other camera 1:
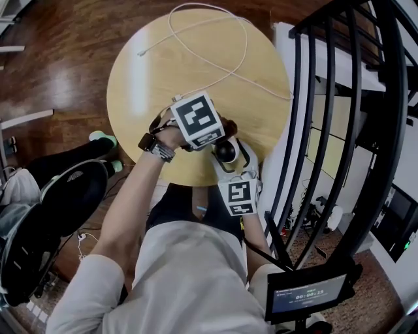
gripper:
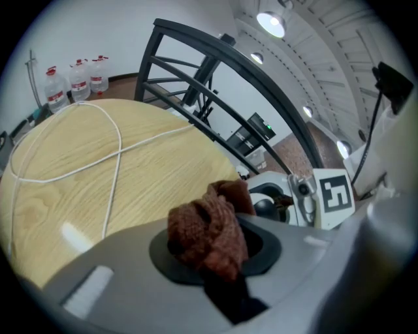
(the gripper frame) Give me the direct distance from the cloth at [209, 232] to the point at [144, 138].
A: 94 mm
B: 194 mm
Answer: B
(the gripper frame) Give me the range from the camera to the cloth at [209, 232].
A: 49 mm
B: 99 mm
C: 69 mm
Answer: C
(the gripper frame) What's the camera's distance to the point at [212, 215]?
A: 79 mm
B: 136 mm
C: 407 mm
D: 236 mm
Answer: A
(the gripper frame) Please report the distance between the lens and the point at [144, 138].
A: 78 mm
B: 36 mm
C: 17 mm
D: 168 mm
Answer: D
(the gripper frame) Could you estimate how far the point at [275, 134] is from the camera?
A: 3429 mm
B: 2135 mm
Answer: A
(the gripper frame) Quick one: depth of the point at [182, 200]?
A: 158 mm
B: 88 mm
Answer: A
